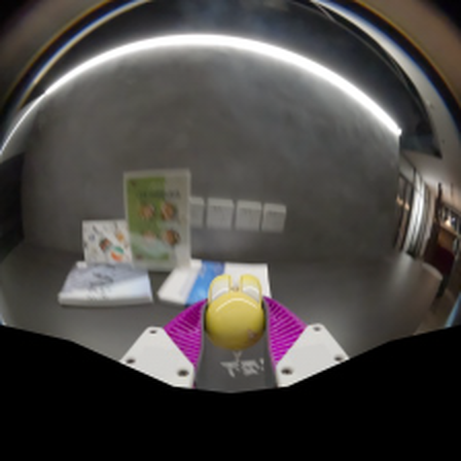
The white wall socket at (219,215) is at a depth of 623 millimetres.
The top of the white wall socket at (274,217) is 234 millimetres above the table.
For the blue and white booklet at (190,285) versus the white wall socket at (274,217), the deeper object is the white wall socket.
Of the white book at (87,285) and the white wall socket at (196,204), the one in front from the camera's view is the white book.
